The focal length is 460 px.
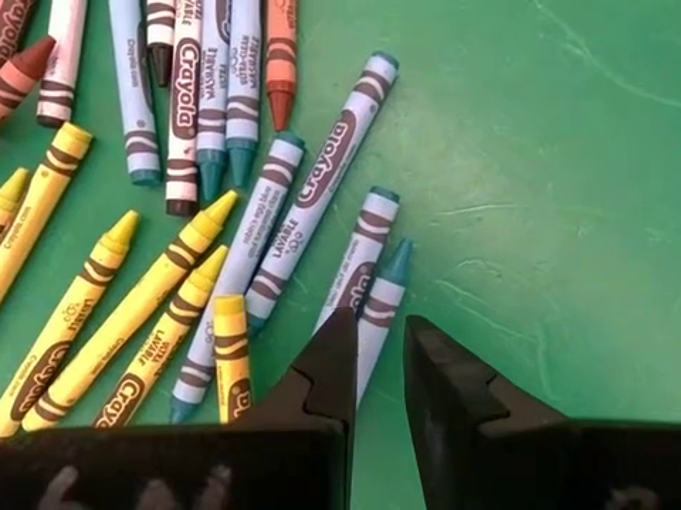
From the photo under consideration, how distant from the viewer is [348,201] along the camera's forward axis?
126 mm

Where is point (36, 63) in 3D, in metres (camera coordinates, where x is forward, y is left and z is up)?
(0.129, 0.087, 0.055)

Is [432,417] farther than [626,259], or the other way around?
[626,259]

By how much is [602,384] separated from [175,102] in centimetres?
13.4

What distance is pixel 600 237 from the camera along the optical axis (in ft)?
0.379

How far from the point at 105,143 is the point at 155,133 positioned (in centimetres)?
1.8

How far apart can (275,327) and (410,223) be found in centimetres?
4.7

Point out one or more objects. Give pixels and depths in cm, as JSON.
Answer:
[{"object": "blue crayon", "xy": [378, 289], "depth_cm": 11.7}]

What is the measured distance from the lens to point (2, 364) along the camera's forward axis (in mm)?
139

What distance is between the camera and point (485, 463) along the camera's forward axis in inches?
2.38

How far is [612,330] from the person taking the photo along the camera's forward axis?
114 mm

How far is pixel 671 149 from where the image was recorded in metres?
0.114

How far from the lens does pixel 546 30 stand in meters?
0.120

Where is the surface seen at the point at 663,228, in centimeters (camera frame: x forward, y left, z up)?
(11.3, -7.9, 0.6)

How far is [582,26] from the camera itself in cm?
11.9

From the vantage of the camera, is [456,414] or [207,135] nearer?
[456,414]

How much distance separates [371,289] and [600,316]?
5.7 centimetres
